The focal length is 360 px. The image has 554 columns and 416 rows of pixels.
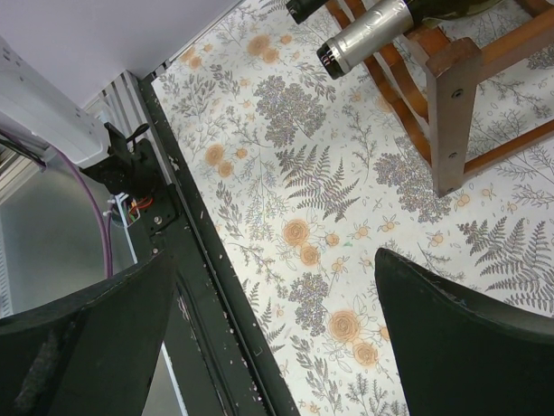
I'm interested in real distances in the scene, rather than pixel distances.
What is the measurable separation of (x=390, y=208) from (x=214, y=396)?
366 millimetres

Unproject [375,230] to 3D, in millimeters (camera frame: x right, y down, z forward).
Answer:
(133, 30, 477)

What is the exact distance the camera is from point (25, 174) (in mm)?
854

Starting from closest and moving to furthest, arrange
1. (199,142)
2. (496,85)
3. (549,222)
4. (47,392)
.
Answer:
(47,392) < (549,222) < (496,85) < (199,142)

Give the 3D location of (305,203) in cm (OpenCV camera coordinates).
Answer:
(4.3, -0.7, 53.0)

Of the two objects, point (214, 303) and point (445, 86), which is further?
point (214, 303)

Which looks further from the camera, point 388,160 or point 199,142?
point 199,142

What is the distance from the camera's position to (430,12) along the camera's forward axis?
24.8cm

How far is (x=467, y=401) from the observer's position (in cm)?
7.7

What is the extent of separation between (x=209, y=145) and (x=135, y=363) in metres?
0.560

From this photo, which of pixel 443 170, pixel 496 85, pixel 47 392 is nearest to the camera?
pixel 47 392

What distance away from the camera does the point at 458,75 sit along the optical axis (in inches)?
8.98

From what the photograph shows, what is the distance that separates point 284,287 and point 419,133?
0.280 meters

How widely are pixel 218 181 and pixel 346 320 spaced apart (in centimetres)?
30.9

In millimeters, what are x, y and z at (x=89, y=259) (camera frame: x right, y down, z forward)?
(-368, 100, 687)

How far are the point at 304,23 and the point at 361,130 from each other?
0.803 ft

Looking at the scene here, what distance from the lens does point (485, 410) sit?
0.234 ft

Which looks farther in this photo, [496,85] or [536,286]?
[496,85]

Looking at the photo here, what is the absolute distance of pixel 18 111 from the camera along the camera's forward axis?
418mm

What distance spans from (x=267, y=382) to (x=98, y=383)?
447 millimetres

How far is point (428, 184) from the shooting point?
46.4 cm

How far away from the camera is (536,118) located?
0.432 metres

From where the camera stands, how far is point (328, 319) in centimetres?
47.0
